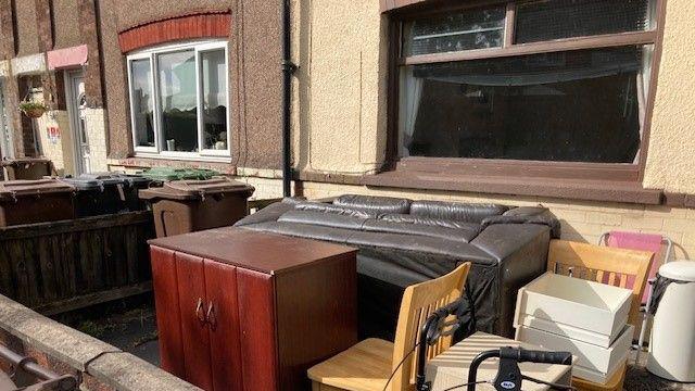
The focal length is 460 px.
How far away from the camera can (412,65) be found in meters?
4.81

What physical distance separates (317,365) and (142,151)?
648cm

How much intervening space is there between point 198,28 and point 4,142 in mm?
8407

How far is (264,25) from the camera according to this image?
5.71 meters

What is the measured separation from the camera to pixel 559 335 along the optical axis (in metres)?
2.55

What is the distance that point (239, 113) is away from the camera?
6.21 meters

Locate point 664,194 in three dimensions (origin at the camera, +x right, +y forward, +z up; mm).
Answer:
(2319, 3393, 4)

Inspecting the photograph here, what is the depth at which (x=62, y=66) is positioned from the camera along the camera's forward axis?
881cm

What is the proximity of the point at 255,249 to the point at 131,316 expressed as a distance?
2.65 meters

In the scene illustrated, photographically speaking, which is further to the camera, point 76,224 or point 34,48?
point 34,48

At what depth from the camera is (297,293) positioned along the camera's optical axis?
2.49 metres

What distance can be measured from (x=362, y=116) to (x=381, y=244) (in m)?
2.28

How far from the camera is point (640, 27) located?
11.7ft

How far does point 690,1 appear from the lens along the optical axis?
3213 millimetres

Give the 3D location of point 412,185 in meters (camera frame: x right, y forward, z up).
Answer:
(0.64, 4.62, 0.10)

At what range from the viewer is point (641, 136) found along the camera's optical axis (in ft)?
11.8

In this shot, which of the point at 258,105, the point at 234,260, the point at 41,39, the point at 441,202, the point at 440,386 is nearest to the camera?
the point at 440,386

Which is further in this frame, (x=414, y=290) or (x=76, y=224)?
(x=76, y=224)

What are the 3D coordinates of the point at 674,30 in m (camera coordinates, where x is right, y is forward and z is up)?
(2.33, 3.29, 1.17)

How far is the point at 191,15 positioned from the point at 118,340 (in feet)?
14.6

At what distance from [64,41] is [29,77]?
199cm

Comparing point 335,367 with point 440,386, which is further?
point 335,367

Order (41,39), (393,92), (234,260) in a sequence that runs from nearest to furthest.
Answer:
1. (234,260)
2. (393,92)
3. (41,39)
